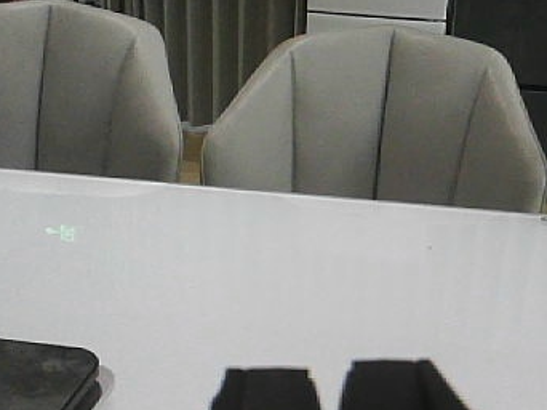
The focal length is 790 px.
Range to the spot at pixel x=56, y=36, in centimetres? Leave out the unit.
123.9
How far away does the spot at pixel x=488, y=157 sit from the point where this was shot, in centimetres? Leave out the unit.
106.4
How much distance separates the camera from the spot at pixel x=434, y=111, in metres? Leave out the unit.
1.131
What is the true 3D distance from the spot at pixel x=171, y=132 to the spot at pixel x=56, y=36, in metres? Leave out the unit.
0.275
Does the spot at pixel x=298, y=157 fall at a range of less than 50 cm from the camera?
no
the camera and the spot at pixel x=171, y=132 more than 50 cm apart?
yes
